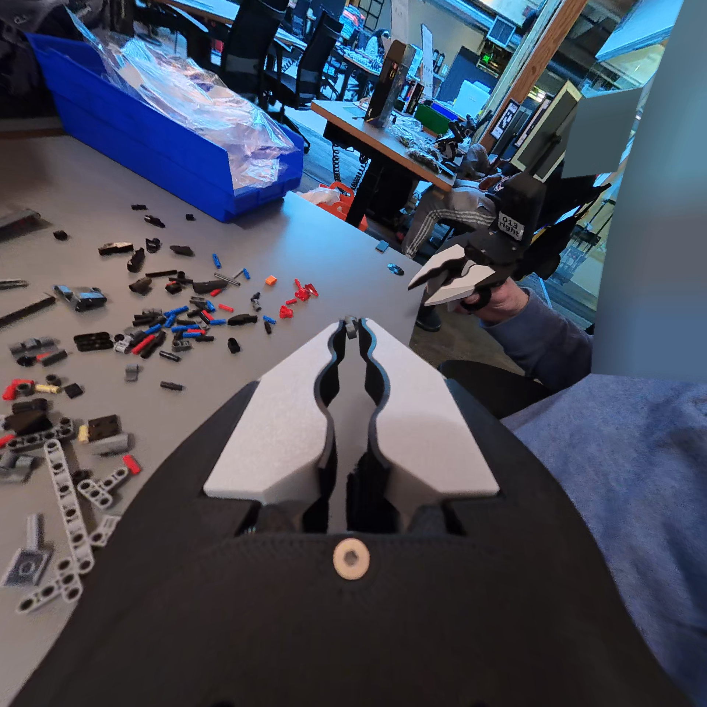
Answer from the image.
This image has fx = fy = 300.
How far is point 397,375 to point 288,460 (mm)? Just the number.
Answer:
44
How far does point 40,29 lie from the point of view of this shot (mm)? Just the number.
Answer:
387
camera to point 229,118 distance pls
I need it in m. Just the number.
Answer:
0.412
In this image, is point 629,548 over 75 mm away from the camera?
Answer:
yes
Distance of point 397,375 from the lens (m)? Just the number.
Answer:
0.097
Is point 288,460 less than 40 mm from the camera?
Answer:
no
